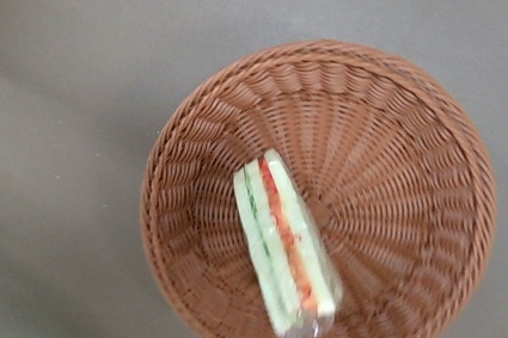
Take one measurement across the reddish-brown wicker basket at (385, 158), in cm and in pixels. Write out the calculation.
Actual span ≈ 28.7 cm
Opposite edges: (141, 209), (494, 209)
Span in the image = 494 - 141 = 353 px
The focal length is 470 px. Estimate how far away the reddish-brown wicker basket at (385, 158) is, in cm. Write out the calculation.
Depth = focal length × actual span / span in the image = 470 × 28.7 / 353 = 38.2 cm
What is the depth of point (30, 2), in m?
0.41
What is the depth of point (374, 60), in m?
0.34
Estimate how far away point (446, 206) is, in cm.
39.6
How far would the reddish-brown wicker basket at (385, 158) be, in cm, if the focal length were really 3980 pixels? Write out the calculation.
Depth = focal length × actual span / span in the image = 3980 × 28.7 / 353 = 323.6 cm
